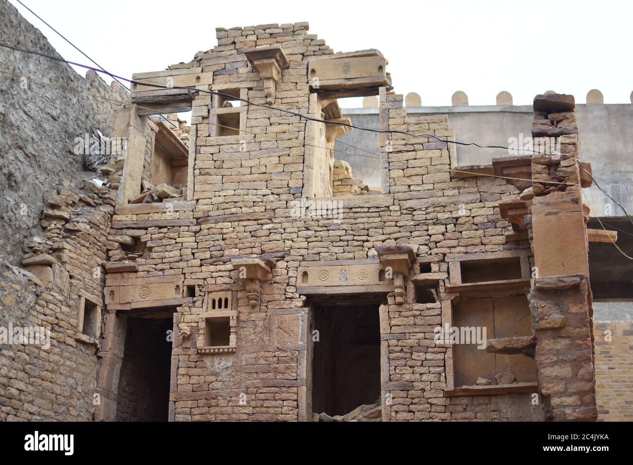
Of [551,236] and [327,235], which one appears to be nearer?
[551,236]

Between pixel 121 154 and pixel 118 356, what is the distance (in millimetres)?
3460

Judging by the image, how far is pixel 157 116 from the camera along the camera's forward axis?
16594mm

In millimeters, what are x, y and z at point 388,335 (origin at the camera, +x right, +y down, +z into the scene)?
(1032, 1487, 12727)

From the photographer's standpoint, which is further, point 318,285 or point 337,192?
point 337,192

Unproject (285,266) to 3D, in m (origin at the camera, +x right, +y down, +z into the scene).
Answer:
(-0.47, 0.51, 13.41)

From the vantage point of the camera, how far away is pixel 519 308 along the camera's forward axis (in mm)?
12836

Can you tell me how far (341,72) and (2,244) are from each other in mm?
5856

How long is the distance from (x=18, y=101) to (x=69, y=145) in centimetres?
150

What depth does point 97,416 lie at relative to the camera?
13000mm

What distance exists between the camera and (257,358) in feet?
42.3

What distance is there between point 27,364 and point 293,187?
15.7 feet

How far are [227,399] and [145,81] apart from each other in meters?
5.72

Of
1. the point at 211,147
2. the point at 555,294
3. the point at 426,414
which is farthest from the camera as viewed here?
the point at 211,147

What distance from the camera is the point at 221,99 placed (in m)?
14.8

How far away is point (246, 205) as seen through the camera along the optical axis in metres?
13.9

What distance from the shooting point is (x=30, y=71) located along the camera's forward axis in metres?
13.6

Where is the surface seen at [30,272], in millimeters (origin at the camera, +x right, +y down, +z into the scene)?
(-4022, 558, 12453)

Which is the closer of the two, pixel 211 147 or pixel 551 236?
pixel 551 236

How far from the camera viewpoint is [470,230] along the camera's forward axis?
13109mm

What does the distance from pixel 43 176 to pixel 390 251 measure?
5.44 meters

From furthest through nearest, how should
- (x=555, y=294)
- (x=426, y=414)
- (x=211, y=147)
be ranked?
(x=211, y=147) → (x=426, y=414) → (x=555, y=294)

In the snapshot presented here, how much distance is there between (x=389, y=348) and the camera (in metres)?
12.6
